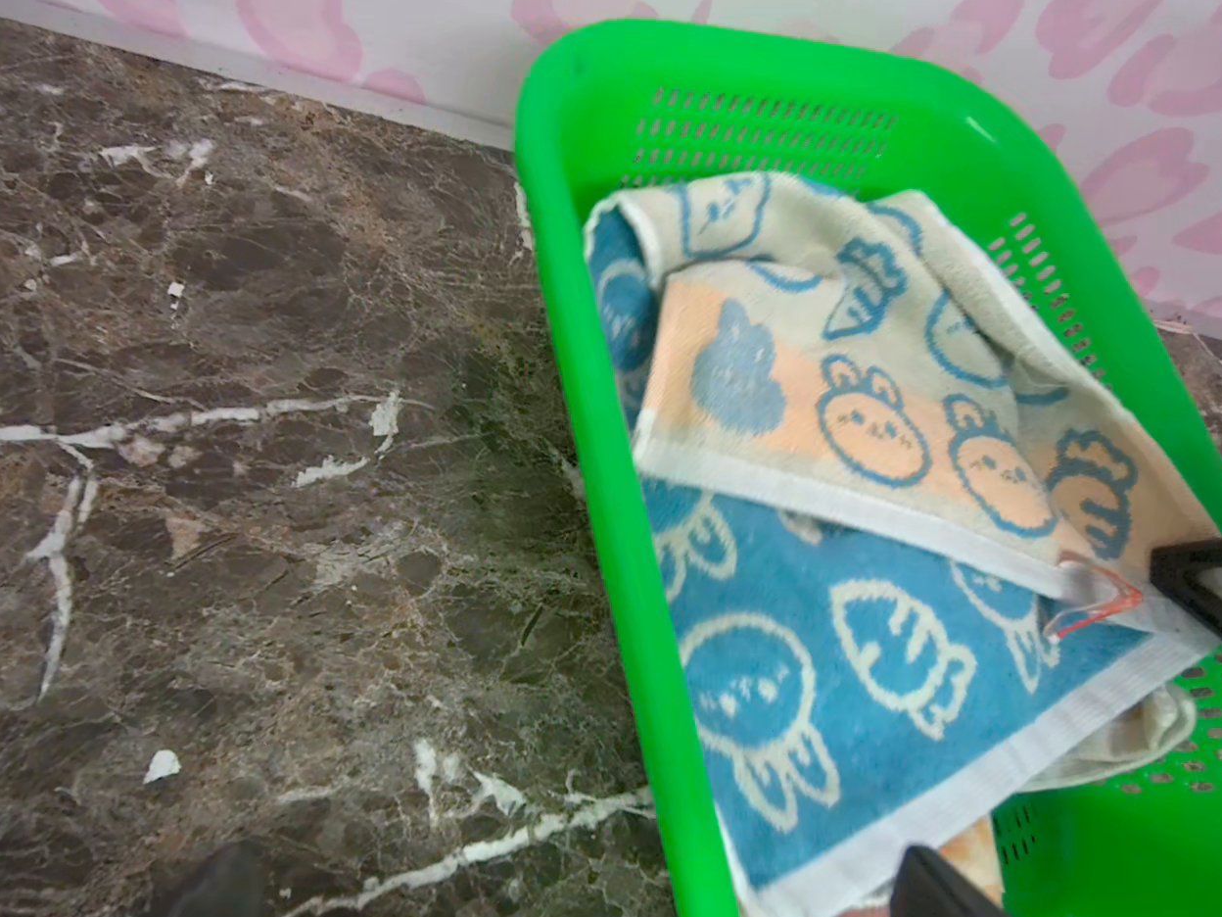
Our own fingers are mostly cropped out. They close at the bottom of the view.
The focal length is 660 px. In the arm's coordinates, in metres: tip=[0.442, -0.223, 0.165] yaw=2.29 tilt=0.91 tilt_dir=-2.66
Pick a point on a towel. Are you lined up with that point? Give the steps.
Towel: pixel (851, 383)
Where the gripper would land if it went straight down: (431, 844)
Offset right in the image: about 0.145 m
Offset up in the image: about 0.157 m
Image right, in the arm's axes = (cos(yaw), sin(yaw)) = (cos(2.29), sin(2.29)) = (-0.659, 0.752)
Image up, in the arm's axes = (-sin(yaw), cos(yaw)) = (-0.752, -0.659)
Move = offset right * image right + offset up * image up = 0.145 * (-0.659, 0.752) + 0.157 * (-0.752, -0.659) = (-0.214, 0.006) m
Target = tip + move = (0.442, -0.223) + (-0.214, 0.006) = (0.228, -0.217) m
Length of the move = sqrt((-0.214)^2 + 0.006^2) = 0.214 m
Lined up (within 0.02 m)? 0.214 >= 0.02, so no
